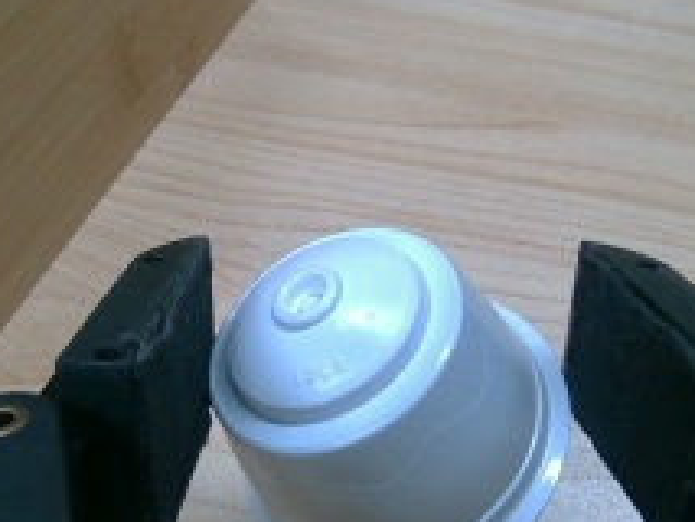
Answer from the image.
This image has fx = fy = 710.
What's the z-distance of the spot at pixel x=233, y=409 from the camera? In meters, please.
0.088m

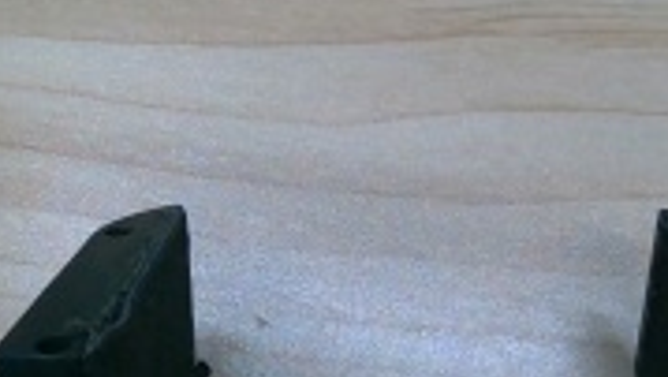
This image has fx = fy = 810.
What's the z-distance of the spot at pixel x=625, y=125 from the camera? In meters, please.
0.126m

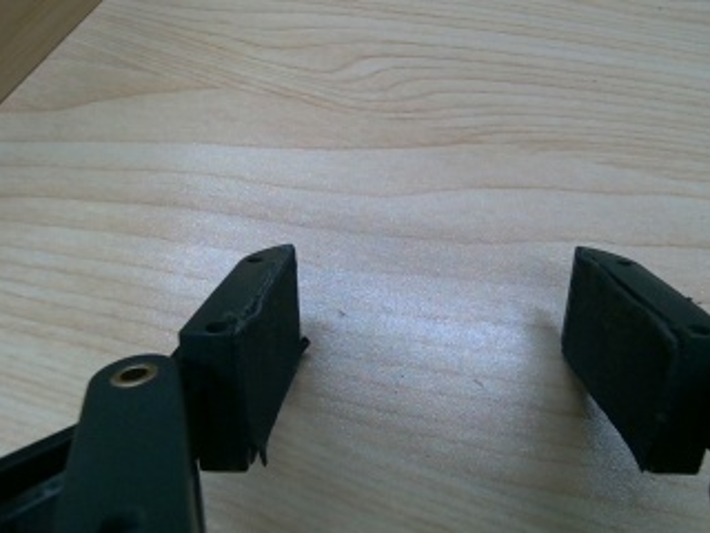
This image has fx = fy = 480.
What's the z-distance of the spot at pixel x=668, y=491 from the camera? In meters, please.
0.088m

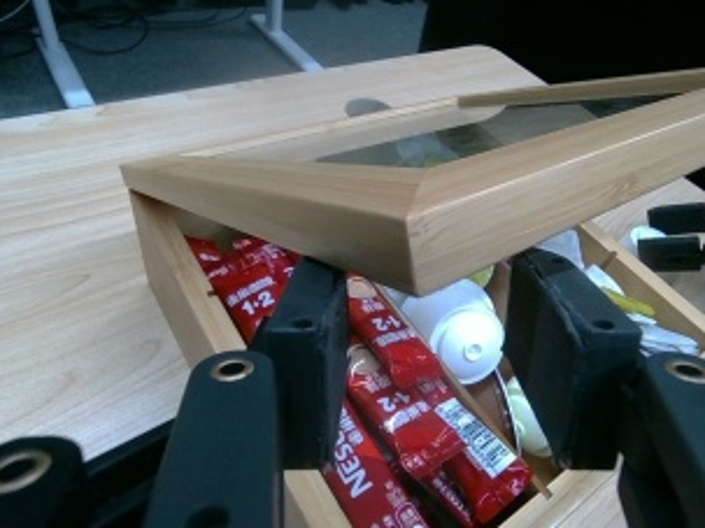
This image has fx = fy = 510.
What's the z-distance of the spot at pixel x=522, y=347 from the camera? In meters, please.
0.092m

